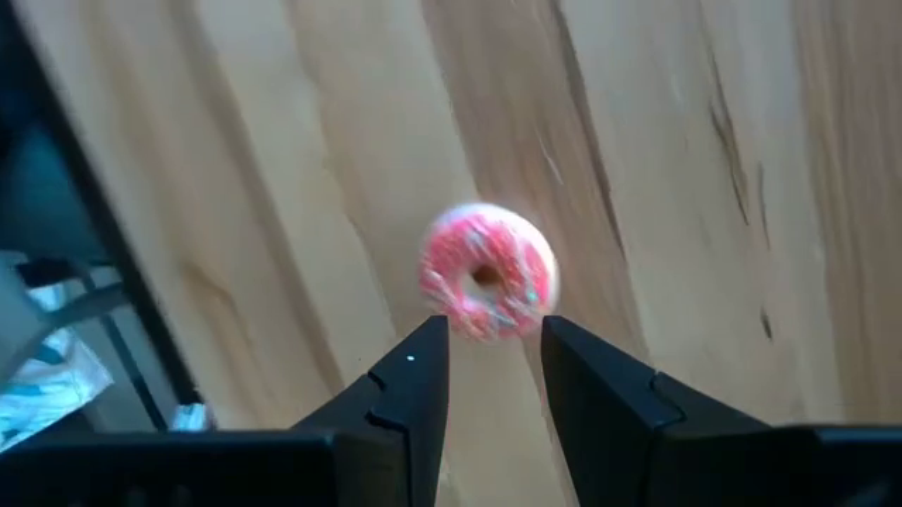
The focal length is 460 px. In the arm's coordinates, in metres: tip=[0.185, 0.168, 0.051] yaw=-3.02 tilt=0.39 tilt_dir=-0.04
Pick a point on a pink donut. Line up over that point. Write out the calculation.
Pink donut: pixel (486, 262)
Where the gripper would land: (547, 267)
Error right in the picture ≈ -0.020 m
Error up in the picture ≈ 0.000 m
Picture right, in the arm's axes = (cos(yaw), sin(yaw)) = (cos(-3.02), sin(-3.02)) = (-0.993, -0.121)
Picture up, in the arm's axes = (-sin(yaw), cos(yaw)) = (0.121, -0.993)
Move = error right * picture right + error up * picture up = -0.020 * (-0.993, -0.121) + 0.000 * (0.121, -0.993) = (0.020, 0.002) m
Target = tip + move = (0.185, 0.168) + (0.020, 0.002) = (0.205, 0.170) m
Distance to move = sqrt(0.020^2 + 0.002^2) = 0.02010 m
Lined up before the move (within 0.02 m)? 0.02010 >= 0.02, so no
